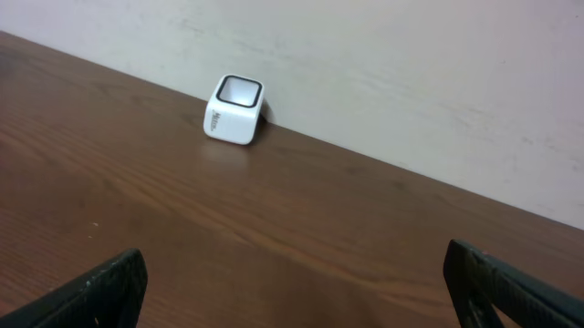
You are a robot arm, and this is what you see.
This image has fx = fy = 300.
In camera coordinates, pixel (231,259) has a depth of 31 centimetres.
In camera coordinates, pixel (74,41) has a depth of 69 centimetres.
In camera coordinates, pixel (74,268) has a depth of 26 centimetres.
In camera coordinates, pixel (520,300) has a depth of 6 centimetres.
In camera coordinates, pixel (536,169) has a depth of 54 centimetres.
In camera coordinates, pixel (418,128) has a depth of 56 centimetres.
